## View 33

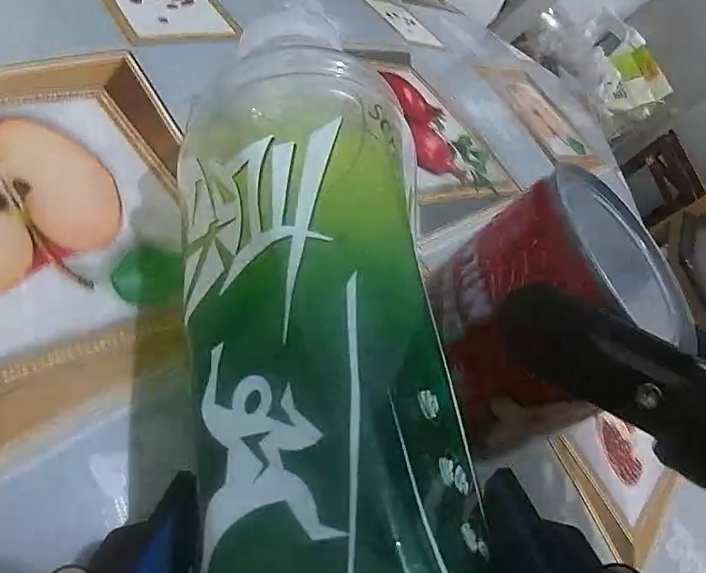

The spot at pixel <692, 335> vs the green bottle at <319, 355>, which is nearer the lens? The green bottle at <319, 355>
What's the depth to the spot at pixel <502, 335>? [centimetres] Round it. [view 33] 11 centimetres
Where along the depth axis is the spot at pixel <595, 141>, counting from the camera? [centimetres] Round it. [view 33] 49 centimetres
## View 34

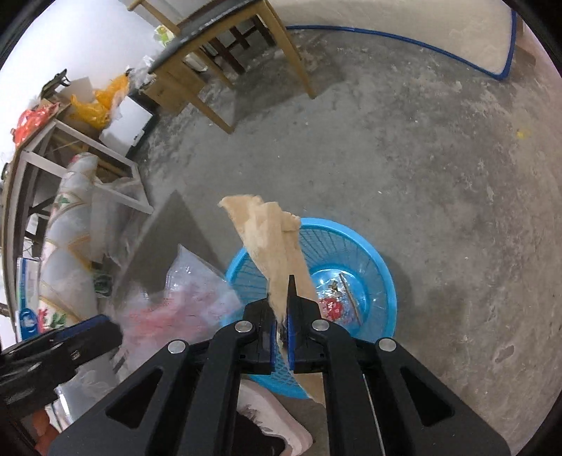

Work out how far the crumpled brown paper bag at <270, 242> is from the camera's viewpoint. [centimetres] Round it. 11 centimetres
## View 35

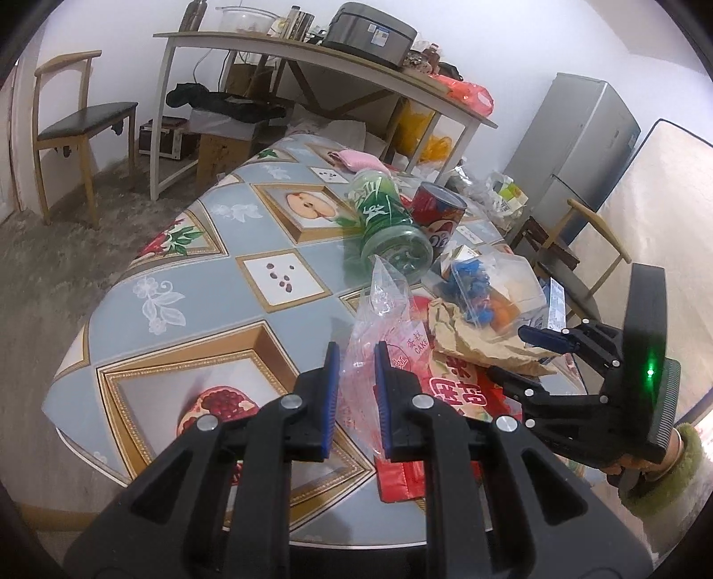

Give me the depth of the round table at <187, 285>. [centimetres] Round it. 19 centimetres
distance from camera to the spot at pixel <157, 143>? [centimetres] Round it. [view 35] 77 centimetres
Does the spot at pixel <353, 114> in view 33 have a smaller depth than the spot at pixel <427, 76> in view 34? Yep
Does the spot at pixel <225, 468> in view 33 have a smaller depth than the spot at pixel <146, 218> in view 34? Yep
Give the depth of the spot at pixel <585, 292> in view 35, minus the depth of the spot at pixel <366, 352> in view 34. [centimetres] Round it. 85 centimetres
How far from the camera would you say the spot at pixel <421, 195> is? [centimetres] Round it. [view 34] 41 centimetres
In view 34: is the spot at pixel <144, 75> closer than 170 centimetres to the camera Yep
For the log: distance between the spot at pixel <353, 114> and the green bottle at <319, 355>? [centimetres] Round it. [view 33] 6 centimetres
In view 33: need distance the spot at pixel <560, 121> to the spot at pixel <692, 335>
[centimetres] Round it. 39 centimetres
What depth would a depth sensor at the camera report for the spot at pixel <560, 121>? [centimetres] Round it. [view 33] 45 centimetres
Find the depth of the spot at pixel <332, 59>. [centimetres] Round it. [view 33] 13 centimetres
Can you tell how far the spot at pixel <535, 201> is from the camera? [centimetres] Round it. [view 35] 154 centimetres
